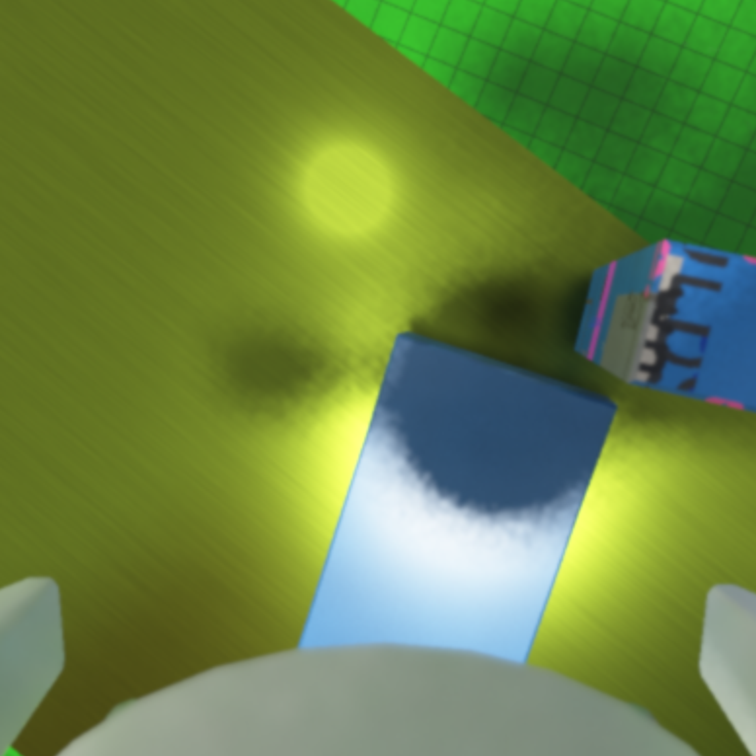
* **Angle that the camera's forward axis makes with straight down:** 11°
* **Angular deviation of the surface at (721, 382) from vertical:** 90°
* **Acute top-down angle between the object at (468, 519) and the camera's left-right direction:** 72°
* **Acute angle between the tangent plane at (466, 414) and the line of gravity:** 90°
